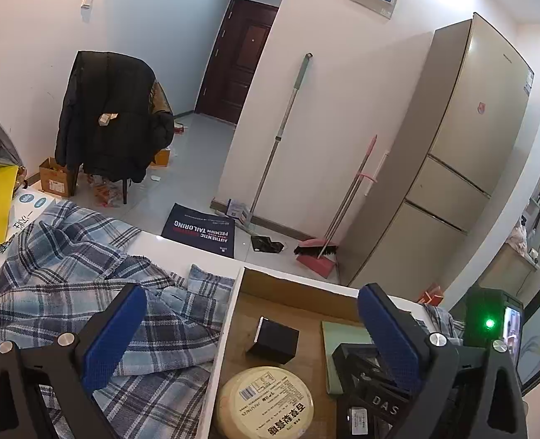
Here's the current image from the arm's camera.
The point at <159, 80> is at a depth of 7.9 ft.
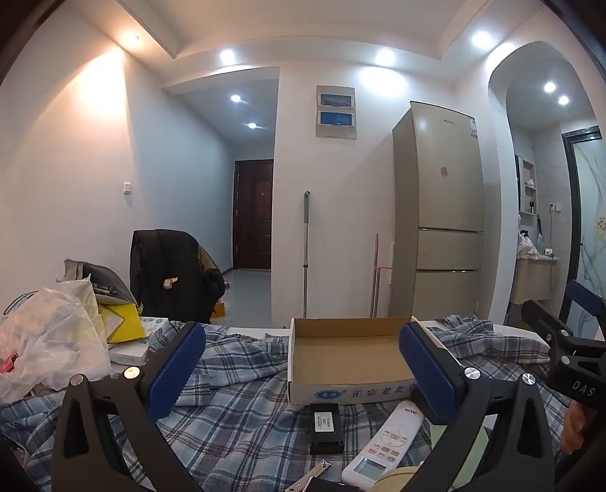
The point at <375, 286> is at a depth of 5.0 ft.
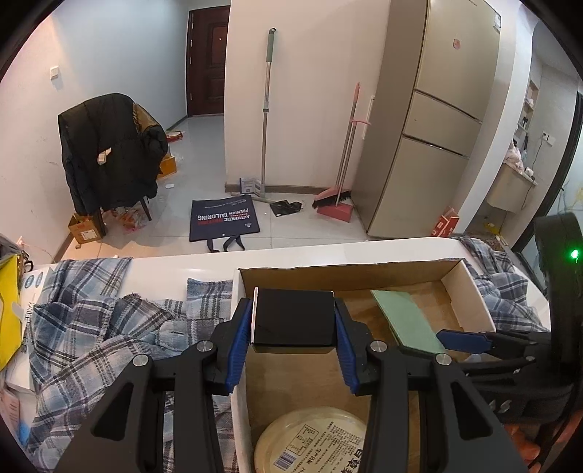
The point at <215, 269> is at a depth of 0.7 ft.
